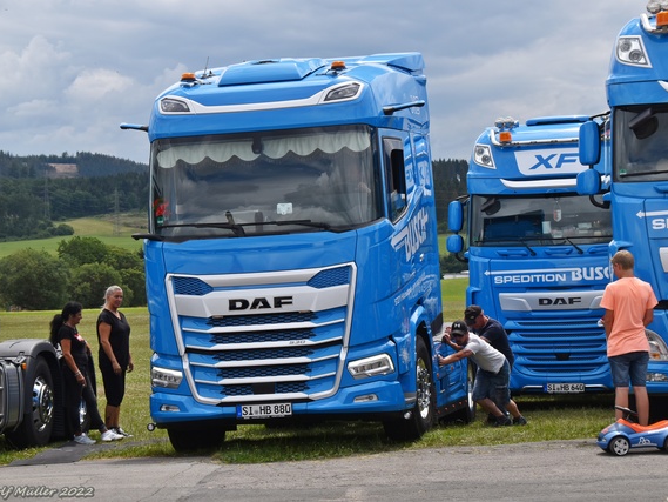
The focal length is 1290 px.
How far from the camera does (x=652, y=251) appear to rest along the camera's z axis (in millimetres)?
12631

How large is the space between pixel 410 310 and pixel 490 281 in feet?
15.1

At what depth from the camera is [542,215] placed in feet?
57.8

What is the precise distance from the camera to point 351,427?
52.1 ft

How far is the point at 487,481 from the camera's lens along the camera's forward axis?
9668mm

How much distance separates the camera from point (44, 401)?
15277mm

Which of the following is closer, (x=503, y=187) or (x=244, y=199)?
(x=244, y=199)

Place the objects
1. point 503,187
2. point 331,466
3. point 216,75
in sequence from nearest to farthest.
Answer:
1. point 331,466
2. point 216,75
3. point 503,187

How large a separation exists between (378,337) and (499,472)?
2.42m

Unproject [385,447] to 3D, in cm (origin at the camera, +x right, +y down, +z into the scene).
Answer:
(52, 196, 1294)

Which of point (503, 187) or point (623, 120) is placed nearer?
point (623, 120)

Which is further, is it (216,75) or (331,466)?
(216,75)

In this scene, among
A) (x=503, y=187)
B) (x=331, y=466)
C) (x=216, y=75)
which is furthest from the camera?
(x=503, y=187)

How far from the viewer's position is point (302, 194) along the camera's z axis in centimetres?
1235

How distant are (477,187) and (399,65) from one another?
12.3ft

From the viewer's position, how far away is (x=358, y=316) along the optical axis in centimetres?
1217

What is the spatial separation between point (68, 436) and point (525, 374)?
20.1ft

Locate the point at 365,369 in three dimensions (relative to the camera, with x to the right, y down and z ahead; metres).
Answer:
(0.30, 1.12, 12.23)

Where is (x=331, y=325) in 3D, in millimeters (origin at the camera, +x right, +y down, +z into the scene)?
(-22, 697, 12188)

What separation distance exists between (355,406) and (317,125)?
2.70 m

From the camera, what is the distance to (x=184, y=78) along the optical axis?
43.2 feet

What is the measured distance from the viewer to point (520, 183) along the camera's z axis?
17.8m

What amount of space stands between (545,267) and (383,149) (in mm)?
5435
